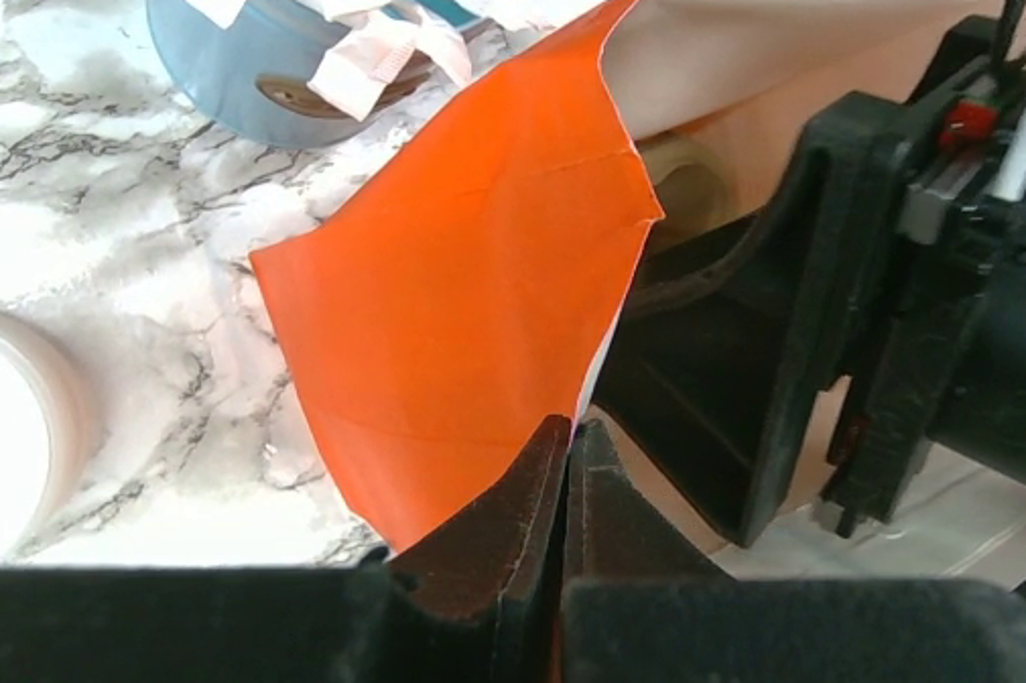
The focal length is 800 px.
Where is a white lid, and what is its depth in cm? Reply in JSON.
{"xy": [21, 427], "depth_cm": 25.5}
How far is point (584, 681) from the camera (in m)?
0.031
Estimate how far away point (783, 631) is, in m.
0.033
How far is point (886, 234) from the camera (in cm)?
13.5
